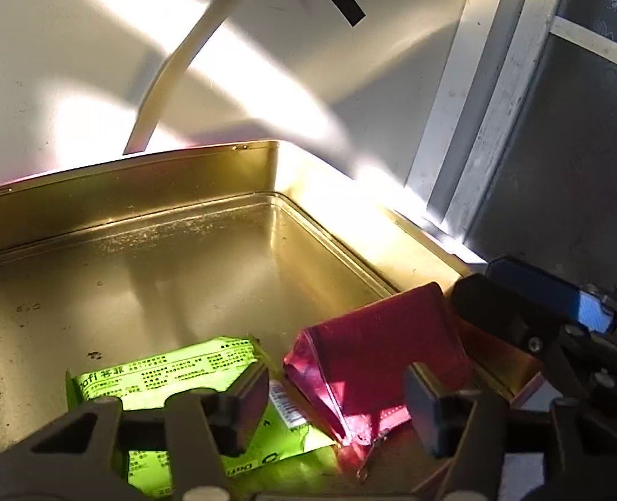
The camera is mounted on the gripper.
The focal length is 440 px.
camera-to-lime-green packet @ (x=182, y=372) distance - 22 centimetres
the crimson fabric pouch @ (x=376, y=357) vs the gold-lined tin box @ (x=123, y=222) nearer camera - the crimson fabric pouch
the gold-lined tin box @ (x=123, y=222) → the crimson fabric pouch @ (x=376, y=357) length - 25 centimetres
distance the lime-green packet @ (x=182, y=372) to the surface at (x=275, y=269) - 15 centimetres
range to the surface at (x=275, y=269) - 36 centimetres
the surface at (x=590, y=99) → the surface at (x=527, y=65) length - 8 centimetres
